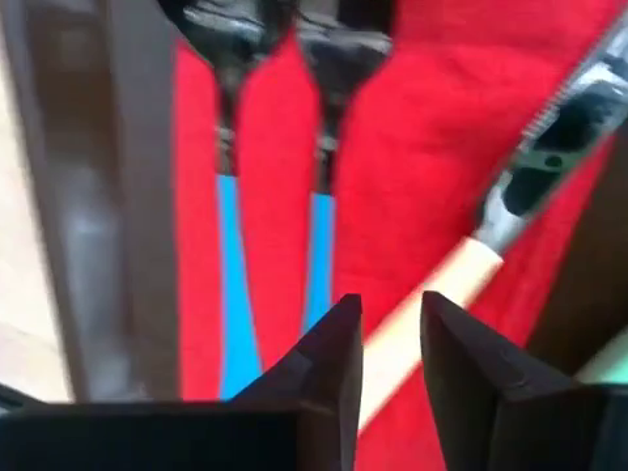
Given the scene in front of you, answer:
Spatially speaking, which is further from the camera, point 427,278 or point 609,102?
point 427,278

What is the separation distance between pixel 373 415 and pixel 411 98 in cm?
11.6

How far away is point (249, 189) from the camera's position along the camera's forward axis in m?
0.140

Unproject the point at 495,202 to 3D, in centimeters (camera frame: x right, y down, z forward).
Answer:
(5.1, -0.9, 11.5)

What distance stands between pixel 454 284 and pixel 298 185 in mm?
57

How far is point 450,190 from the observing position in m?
0.118

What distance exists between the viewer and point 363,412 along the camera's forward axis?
16.0cm

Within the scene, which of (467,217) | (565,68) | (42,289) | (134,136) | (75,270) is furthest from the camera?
(42,289)

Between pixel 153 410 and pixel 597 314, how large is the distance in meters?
0.130

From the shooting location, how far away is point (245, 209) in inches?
5.66

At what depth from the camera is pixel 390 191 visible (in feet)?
0.404

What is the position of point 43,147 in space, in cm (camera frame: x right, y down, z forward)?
(-9.2, -3.0, 15.3)

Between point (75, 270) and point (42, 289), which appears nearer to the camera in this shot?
point (75, 270)

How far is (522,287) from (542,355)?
28 mm

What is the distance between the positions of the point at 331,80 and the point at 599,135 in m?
0.071

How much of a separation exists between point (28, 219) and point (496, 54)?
0.663 feet

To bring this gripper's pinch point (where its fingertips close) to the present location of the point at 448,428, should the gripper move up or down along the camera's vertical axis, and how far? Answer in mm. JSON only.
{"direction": "down", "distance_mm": 18}

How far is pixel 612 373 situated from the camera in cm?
9.8

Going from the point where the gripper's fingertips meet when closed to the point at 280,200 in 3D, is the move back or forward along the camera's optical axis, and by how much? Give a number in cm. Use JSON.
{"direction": "forward", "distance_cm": 3.0}

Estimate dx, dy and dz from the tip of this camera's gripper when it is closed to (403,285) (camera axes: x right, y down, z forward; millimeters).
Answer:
(9, -2, 27)

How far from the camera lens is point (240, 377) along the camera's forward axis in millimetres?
175

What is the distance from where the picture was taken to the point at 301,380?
0.204 ft

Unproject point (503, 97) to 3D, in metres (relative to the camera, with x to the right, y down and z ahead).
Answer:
(0.047, -0.034, 0.102)

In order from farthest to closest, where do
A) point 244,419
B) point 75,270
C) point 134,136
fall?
point 75,270 → point 134,136 → point 244,419

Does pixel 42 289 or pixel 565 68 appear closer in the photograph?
pixel 565 68

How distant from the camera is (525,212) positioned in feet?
0.372

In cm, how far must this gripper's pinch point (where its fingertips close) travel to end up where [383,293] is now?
3.1
